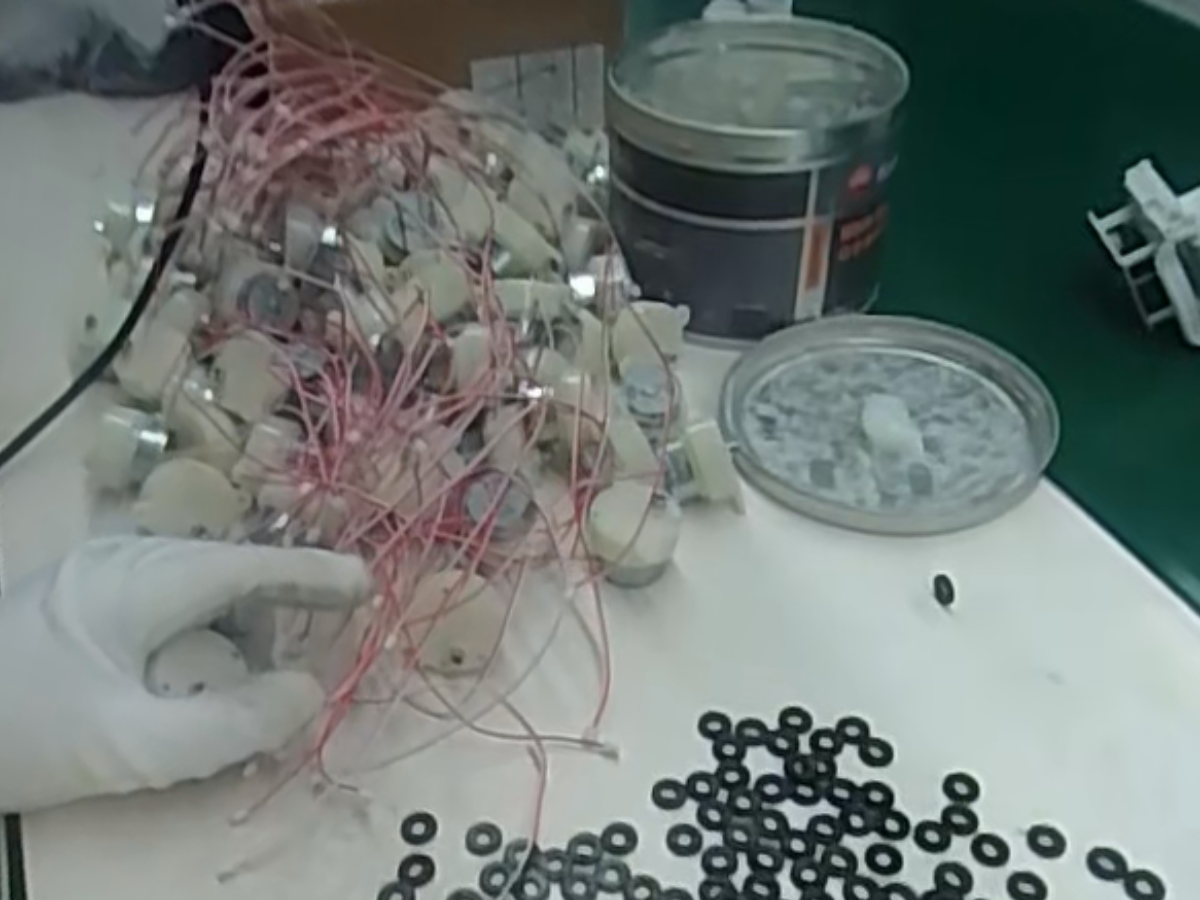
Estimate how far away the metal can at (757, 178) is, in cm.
56.8
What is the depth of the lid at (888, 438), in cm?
50.6
